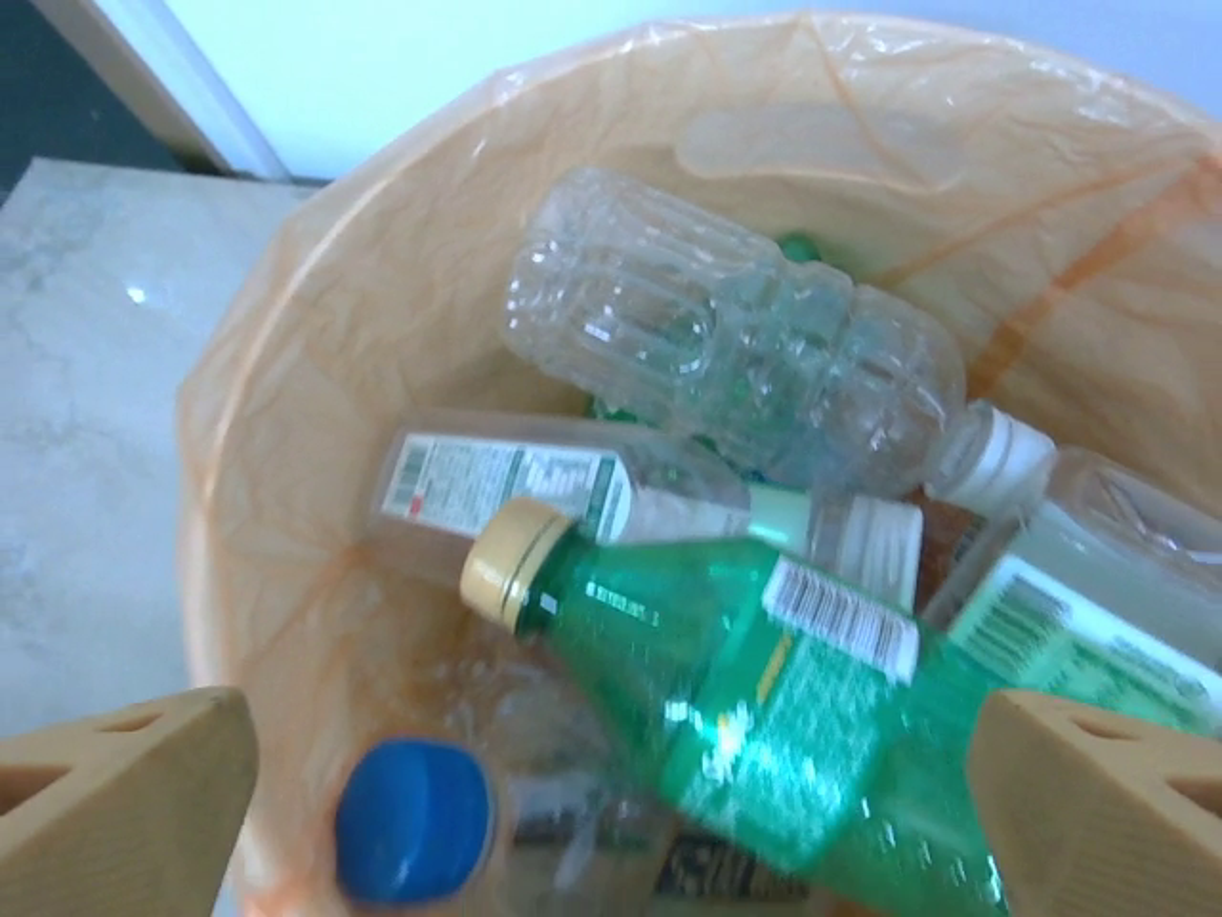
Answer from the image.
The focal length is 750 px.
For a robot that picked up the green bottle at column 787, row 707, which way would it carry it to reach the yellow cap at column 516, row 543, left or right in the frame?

Left

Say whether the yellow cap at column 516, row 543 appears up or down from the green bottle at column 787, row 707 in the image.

Up

